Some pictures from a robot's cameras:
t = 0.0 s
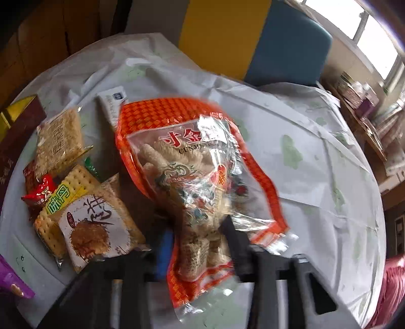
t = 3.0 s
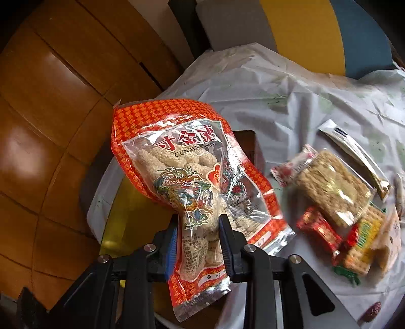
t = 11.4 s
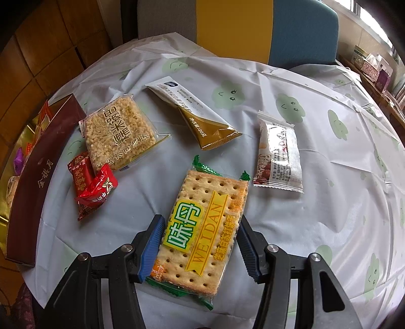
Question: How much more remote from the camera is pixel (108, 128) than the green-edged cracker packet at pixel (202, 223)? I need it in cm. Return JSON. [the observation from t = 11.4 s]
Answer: {"estimate_cm": 4.2}

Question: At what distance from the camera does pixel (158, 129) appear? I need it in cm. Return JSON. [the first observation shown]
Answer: {"estimate_cm": 13.3}

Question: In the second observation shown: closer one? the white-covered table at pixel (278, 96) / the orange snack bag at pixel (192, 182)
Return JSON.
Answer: {"estimate": "orange snack bag"}

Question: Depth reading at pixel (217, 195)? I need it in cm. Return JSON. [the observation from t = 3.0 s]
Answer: {"estimate_cm": 11.6}

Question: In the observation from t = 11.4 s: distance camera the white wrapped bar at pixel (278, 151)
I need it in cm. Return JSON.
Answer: {"estimate_cm": 13.9}

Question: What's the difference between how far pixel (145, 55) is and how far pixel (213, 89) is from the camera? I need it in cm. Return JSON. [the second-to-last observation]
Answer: {"estimate_cm": 45.0}

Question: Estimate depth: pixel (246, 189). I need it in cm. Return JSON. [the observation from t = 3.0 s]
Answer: {"estimate_cm": 13.9}

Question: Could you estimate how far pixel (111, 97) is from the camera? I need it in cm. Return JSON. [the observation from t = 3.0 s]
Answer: {"estimate_cm": 75.9}

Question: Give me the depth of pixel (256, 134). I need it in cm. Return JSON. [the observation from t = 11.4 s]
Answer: {"estimate_cm": 15.5}

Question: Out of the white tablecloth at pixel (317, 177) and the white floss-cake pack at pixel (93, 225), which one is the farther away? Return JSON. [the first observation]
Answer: {"estimate": "white tablecloth"}

